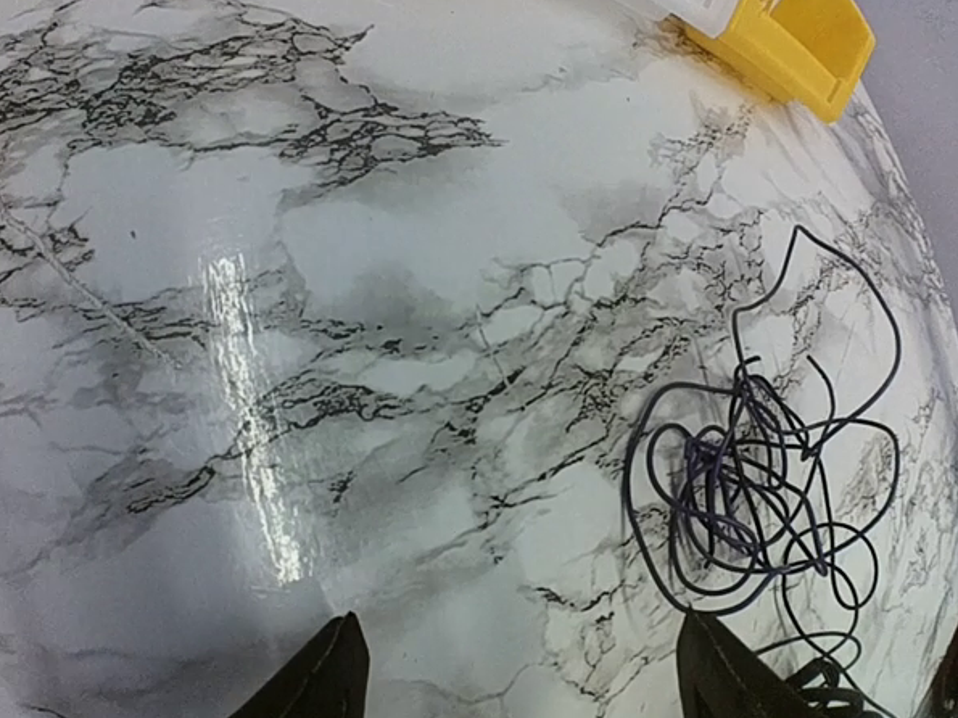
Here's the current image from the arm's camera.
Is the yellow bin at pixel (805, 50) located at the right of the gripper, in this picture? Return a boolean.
true

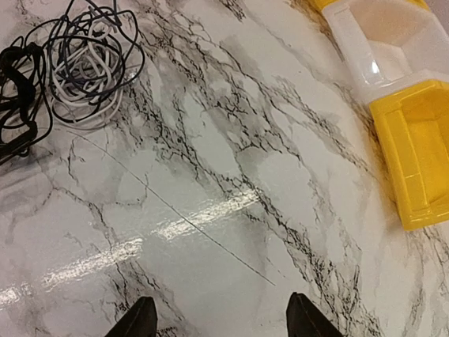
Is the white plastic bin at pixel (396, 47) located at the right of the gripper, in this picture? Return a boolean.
true

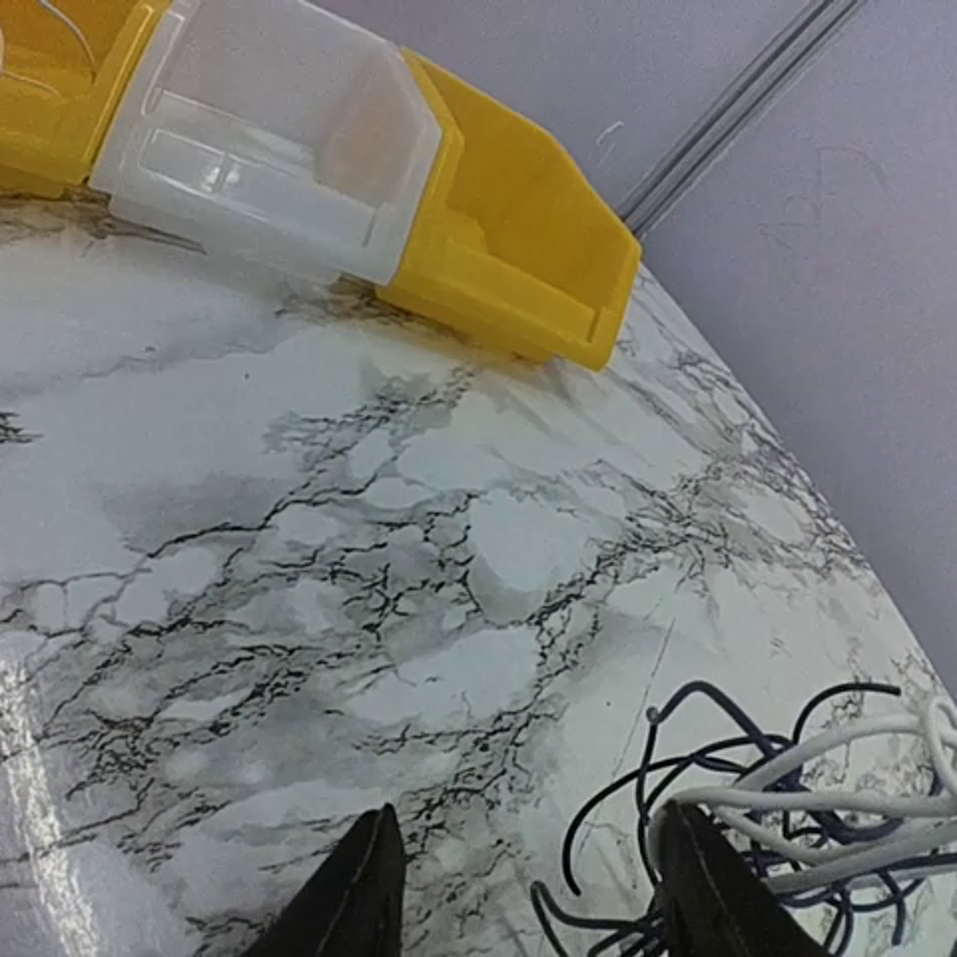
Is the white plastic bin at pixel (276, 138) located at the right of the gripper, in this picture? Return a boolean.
false

